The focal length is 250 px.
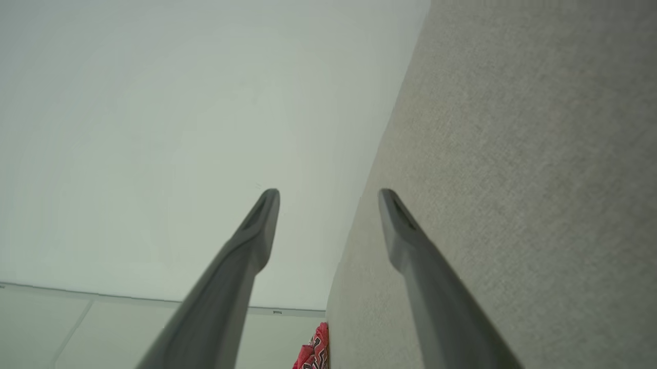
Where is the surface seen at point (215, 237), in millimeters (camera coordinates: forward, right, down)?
(882, -392, 197)

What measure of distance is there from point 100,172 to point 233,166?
1.316 ft

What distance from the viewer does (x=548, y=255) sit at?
0.13m

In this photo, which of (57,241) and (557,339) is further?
(57,241)

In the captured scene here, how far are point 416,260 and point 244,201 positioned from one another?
76.5 centimetres

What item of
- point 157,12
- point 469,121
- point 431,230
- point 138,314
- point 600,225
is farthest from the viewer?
point 138,314

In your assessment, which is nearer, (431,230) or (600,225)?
(600,225)

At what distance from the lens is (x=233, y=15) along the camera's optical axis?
0.49 m

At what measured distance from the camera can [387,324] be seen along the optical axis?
287mm

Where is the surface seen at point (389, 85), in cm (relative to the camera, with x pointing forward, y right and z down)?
(57.5, 14.4, -22.3)

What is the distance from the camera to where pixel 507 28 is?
0.17m

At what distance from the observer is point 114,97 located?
0.58 metres

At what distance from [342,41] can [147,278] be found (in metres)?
1.16

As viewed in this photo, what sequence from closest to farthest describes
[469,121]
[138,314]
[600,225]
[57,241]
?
[600,225] → [469,121] → [57,241] → [138,314]

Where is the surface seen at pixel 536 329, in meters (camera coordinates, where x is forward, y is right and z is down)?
(0.128, 0.113, 0.080)

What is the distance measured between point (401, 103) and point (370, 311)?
29.7 centimetres

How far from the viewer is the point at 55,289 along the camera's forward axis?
1074 millimetres

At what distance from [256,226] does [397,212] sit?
5.0 centimetres

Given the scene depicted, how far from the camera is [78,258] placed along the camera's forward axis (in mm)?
948

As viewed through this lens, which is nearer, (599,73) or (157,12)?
(599,73)

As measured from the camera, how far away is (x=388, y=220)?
0.291ft

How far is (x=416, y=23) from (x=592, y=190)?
0.51 metres

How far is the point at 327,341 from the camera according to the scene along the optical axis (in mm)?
599
